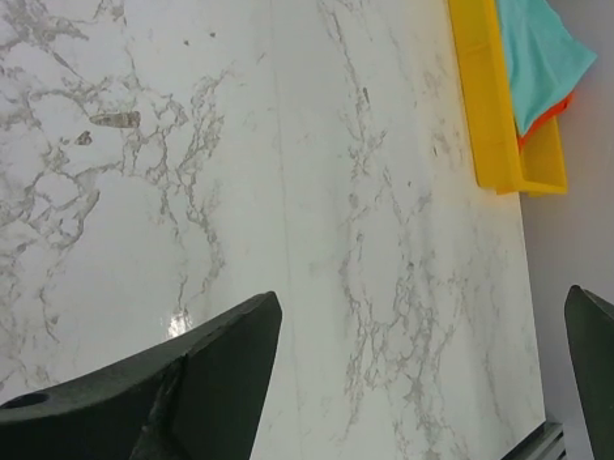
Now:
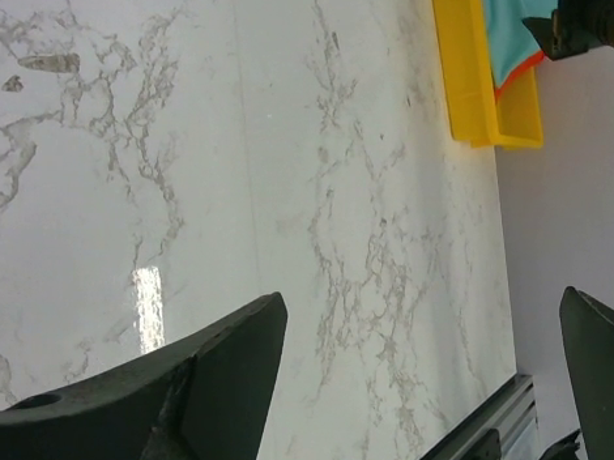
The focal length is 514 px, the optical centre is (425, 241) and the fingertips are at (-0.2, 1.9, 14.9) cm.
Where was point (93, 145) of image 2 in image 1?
[147, 192]
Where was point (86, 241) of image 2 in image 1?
[138, 278]
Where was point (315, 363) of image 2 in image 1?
[344, 403]
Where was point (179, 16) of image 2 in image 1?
[226, 76]
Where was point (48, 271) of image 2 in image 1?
[104, 305]
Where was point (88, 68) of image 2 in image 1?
[147, 124]
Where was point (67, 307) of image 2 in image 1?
[117, 339]
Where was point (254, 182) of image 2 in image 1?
[289, 226]
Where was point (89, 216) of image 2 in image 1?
[141, 256]
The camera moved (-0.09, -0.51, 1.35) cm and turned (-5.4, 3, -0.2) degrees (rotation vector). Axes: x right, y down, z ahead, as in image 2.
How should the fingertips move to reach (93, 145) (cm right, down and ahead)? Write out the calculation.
Same point in image 1: (147, 192)
Lens distortion: small, but there's too little parallax to triangulate reliably
Estimated depth ≈ 23.9 cm
Right of the camera ≈ -15.7 cm
Down from the camera ≈ -4.5 cm
From the fingertips = (right, down, depth) - fingertips = (-15.7, -4.5, 23.9) - (-0.2, 1.9, 14.9) = (-15.5, -6.4, 9.0) cm
Would closing now pinch that exact spot? no
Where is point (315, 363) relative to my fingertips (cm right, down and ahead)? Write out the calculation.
Same point in image 1: (344, 403)
Lens distortion: small
With the camera's turn undone = (344, 403) rotated by (5.4, -3, 0.2) degrees = (318, 352)
Shift in y = 352 - 363 = -11 px
Pixels from centre = 352 - 241 = 111 px
Depth = (focal length × move down - pixels from centre × move ahead) / shift = (514 × (-0.51) - 111 × 1.35) / (-11) = (-262.14 - 149.85) / (-11) = -411.99 / (-11) = 37.5 cm
Right of the camera = (x - centre x) × depth / focal length = (315 - 425) × 37.5 / 514 = -8.0 cm
Down from the camera = (y - centre y) × depth / focal length = (363 - 241) × 37.5 / 514 = 8.9 cm
From the fingertips = (right, down, depth) - fingertips = (-8.0, 8.9, 37.5) - (-0.2, 1.9, 14.9) = (-7.8, 7.0, 22.6) cm
Would closing now pinch that exact spot? no
